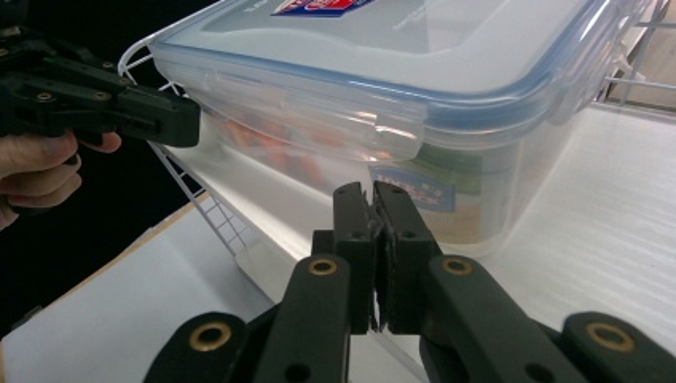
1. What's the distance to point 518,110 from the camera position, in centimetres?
8.2 centimetres
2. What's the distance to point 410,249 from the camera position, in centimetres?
7.5 centimetres
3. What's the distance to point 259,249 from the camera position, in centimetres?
40.3 centimetres
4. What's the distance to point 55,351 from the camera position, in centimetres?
39.2 centimetres
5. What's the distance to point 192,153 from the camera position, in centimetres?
21.7 centimetres
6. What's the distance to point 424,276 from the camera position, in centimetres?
7.1 centimetres
